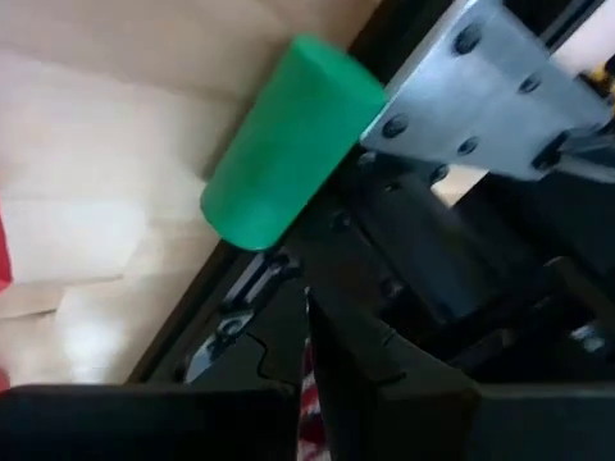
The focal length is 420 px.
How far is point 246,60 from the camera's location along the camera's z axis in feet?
0.39

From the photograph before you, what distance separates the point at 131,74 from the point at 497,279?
11.5 centimetres

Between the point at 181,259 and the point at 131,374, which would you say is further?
the point at 131,374

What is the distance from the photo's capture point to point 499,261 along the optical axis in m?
0.13

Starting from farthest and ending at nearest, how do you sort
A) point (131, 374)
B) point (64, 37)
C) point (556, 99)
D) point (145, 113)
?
1. point (131, 374)
2. point (556, 99)
3. point (145, 113)
4. point (64, 37)

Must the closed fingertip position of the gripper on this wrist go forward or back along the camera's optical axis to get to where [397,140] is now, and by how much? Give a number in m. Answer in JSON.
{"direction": "forward", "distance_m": 0.031}

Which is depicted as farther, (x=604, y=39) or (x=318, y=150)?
(x=604, y=39)

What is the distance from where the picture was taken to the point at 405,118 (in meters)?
0.13

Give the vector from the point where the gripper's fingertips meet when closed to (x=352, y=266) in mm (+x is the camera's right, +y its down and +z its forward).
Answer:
(12, -8, 20)

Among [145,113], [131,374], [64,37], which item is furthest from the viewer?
[131,374]

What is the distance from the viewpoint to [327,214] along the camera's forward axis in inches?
5.36

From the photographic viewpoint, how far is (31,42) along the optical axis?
0.09m

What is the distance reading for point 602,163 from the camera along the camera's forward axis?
0.755 feet

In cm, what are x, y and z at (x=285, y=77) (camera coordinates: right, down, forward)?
(-0.6, -4.2, 11.4)

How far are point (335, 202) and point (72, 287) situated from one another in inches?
4.21

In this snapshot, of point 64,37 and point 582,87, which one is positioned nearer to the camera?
point 64,37

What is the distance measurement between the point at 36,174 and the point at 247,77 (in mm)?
67

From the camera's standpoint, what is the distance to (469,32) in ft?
0.39

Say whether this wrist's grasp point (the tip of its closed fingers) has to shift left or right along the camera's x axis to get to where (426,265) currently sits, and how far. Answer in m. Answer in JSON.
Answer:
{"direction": "right", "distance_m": 0.032}

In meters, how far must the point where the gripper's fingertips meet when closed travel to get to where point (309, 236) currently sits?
0.04

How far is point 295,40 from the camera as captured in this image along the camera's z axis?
0.11 metres

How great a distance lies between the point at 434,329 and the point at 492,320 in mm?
17

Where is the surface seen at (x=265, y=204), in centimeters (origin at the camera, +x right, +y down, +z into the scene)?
(-1.3, -0.8, 12.8)

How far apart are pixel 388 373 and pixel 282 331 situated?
0.069ft

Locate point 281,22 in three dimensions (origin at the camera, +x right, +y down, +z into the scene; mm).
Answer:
(-7, -58, 115)

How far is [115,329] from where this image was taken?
0.20 meters
